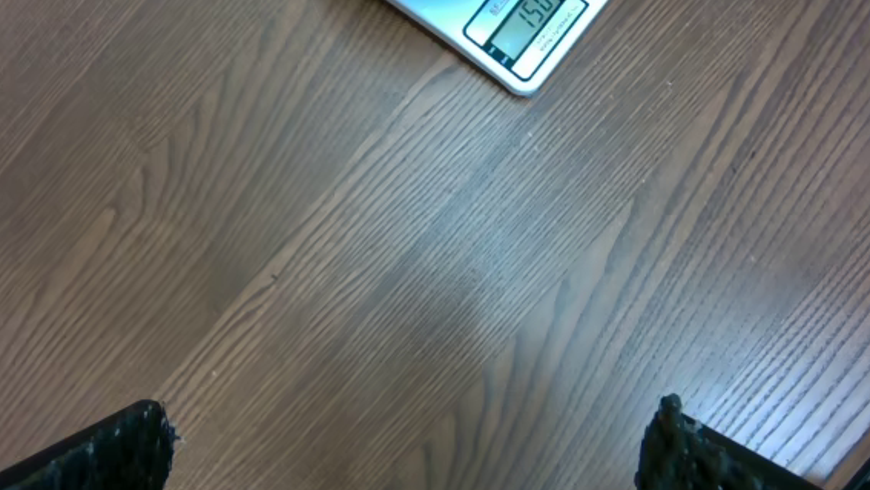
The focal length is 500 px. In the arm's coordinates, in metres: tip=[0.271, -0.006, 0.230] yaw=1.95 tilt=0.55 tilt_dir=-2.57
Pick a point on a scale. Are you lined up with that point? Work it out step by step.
Scale: pixel (511, 16)
Spot straight below the gripper: (449, 328)
Offset right in the image ≈ 0.041 m
Offset up in the image ≈ 0.208 m
Image right, in the arm's axes = (cos(yaw), sin(yaw)) = (cos(1.95), sin(1.95)) = (-0.370, 0.929)
Image up, in the arm's axes = (-sin(yaw), cos(yaw)) = (-0.929, -0.370)
Move = offset right × image right + offset up × image up = 0.041 × (-0.370, 0.929) + 0.208 × (-0.929, -0.370) = (-0.208, -0.039) m
New position = tip + move = (0.271, -0.006) + (-0.208, -0.039) = (0.063, -0.045) m
Distance to move = √((-0.208)² + (-0.039)²) = 0.212 m
Lined up (within 0.02 m)? 0.212 ≥ 0.02, so no
